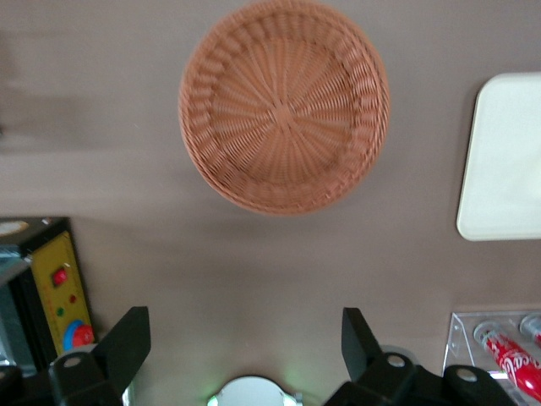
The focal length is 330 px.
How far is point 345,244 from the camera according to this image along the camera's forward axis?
0.582 m

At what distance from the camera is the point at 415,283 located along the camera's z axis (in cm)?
60.6

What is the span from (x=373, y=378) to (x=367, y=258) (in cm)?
51.5

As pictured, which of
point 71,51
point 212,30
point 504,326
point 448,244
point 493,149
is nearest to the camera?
point 212,30

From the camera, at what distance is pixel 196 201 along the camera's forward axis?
558mm

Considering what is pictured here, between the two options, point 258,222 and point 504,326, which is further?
point 504,326

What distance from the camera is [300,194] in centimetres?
51.5

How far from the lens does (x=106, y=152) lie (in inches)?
20.85

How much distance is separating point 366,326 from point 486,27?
53.0 centimetres

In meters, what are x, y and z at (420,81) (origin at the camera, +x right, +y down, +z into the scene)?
(0.223, -0.190, 0.492)

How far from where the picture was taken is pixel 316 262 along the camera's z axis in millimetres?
593

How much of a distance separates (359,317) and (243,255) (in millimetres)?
465

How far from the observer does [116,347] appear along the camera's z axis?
0.381 ft

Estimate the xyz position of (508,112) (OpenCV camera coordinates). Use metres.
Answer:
(0.365, -0.146, 0.504)

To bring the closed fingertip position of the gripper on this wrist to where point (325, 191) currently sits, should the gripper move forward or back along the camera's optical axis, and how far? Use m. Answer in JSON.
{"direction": "forward", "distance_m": 0.340}

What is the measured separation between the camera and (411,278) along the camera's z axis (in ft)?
1.978

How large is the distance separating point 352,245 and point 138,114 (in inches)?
16.46

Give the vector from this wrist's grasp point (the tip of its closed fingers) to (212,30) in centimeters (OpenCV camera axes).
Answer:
(-6.6, -28.1, 25.7)

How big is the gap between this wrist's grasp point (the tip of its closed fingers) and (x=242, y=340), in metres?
0.533

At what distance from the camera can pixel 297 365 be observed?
2.198 ft

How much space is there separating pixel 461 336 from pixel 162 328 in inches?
23.16

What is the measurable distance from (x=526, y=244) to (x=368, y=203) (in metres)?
0.297

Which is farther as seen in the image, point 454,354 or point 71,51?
point 454,354

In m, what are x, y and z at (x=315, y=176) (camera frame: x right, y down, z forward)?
(0.068, -0.050, 0.524)

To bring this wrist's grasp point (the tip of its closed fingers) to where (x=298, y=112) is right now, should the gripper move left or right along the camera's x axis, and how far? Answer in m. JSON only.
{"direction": "right", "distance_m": 0.052}

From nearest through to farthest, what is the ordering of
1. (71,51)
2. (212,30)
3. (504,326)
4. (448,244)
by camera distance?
(212,30)
(71,51)
(448,244)
(504,326)
